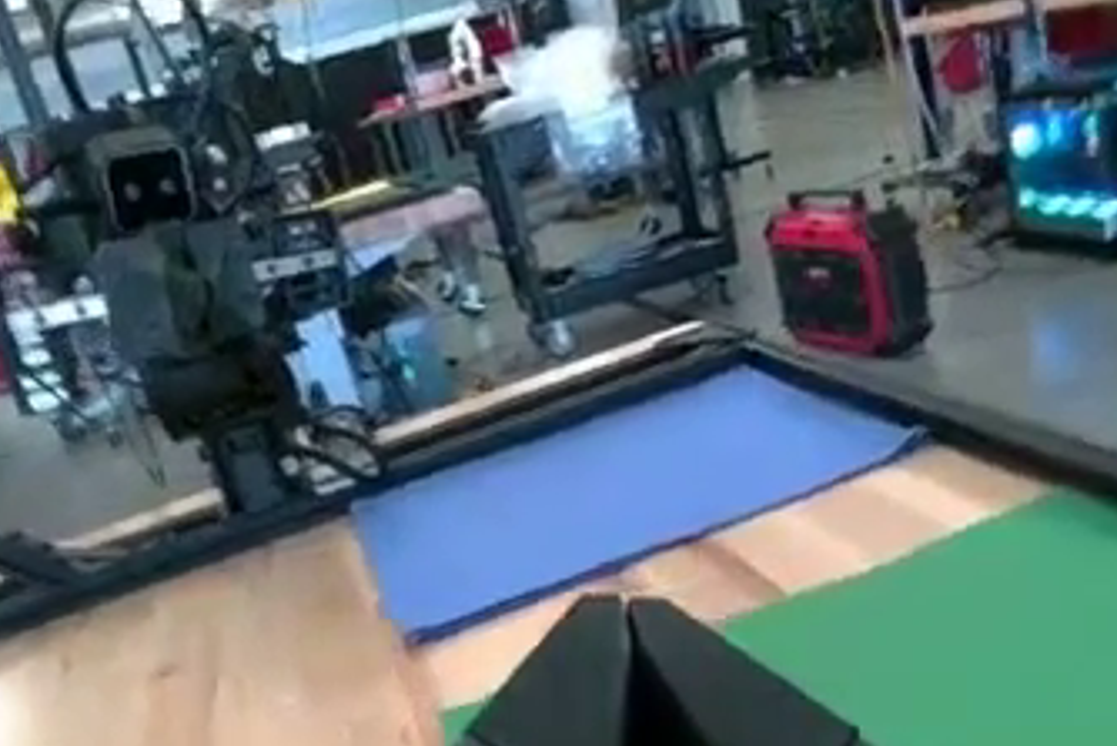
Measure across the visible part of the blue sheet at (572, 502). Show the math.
Actual span ≈ 30.6 cm
Edge pixels: (375, 578), (834, 402)
Span in the image = √((834 - 375)² + (578 - 402)²) = 492 px
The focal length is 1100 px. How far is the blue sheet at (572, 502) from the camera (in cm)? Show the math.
Depth = focal length × actual span / span in the image = 1100 × 30.6 / 492 = 68.4 cm
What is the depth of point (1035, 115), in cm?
355.5
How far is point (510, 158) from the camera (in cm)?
353.8
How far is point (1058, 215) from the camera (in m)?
3.578
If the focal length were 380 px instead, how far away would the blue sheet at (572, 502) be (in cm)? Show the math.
Depth = focal length × actual span / span in the image = 380 × 30.6 / 492 = 23.6 cm
